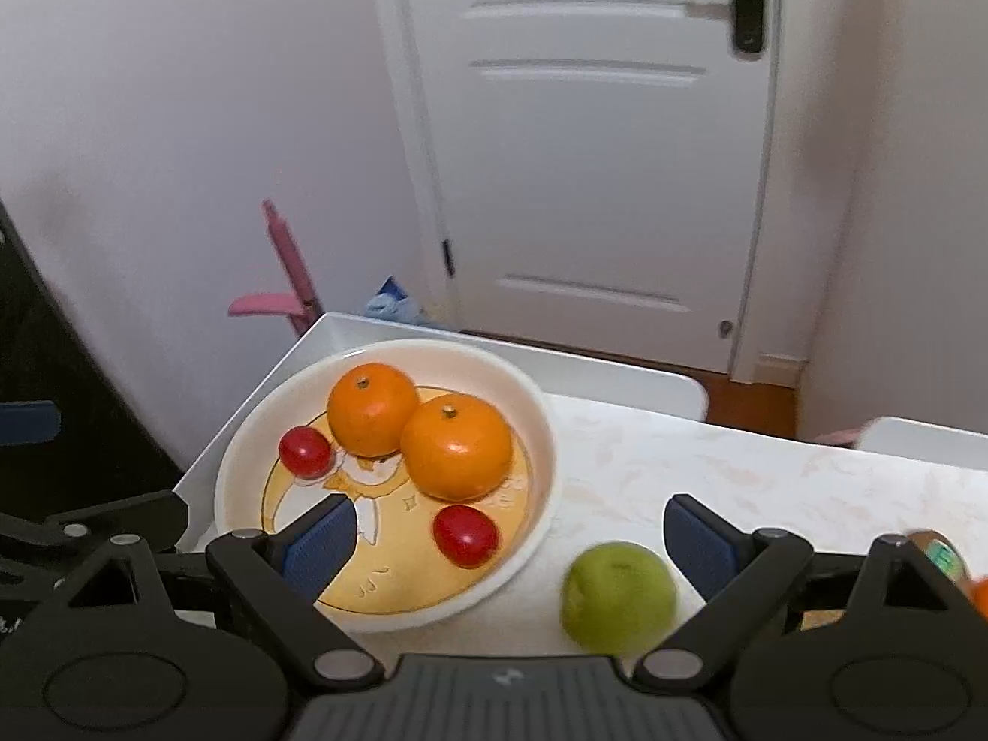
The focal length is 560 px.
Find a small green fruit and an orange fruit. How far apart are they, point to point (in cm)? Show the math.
Small green fruit: pixel (617, 591), depth ≈ 22.3 cm
Orange fruit: pixel (454, 441), depth ≈ 28.6 cm
Offset across the image ≈ 9.4 cm
Depth offset = 28.6 - 22.3 = 6.3 cm
Distance = sqrt(offset across the image^2 + depth offset^2) = sqrt(9.4^2 + 6.3^2) = 11.3 cm
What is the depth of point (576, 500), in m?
0.311
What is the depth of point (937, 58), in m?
0.463
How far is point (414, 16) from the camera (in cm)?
102.5
